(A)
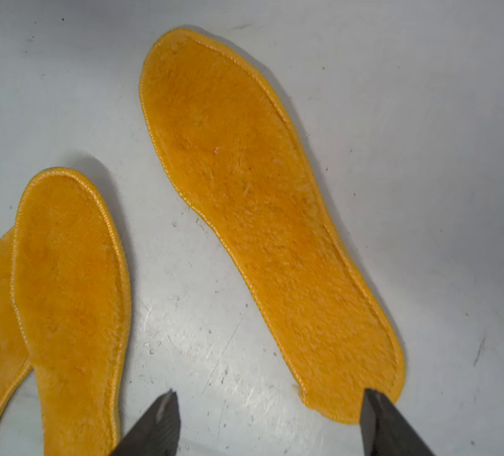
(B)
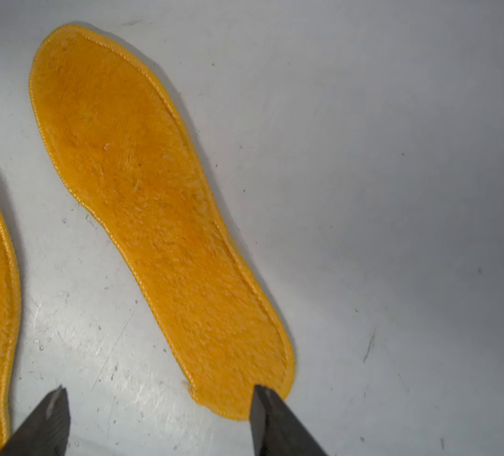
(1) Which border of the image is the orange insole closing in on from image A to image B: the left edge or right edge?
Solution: left edge
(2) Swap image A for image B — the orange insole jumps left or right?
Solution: left
